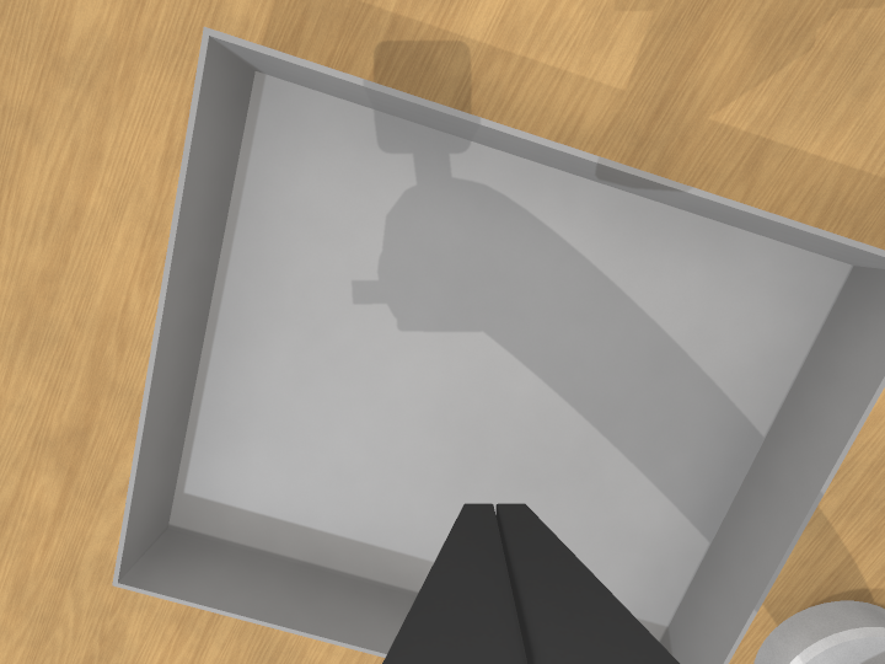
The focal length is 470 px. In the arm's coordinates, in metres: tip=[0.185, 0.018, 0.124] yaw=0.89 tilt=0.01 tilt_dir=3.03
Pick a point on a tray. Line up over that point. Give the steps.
Tray: pixel (476, 364)
Spot straight below the gripper: (471, 357)
Gap right in the picture ≈ 0.003 m
Gap up in the picture ≈ -0.003 m
Picture right, in the arm's axes = (cos(yaw), sin(yaw)) = (cos(0.89), sin(0.89)) = (0.629, 0.777)
Picture up, in the arm's axes = (-sin(yaw), cos(yaw)) = (-0.777, 0.629)
Move = gap right × picture right + gap up × picture up = 0.003 × (0.629, 0.777) + (-0.003) × (-0.777, 0.629) = (0.004, 0.000) m
New position = tip + move = (0.185, 0.018) + (0.004, 0.000) = (0.189, 0.018) m
Distance to move = √(0.004² + 0.000²) = 0.004 m
Lined up before the move (within 0.02 m)? 0.004 < 0.02, so yes
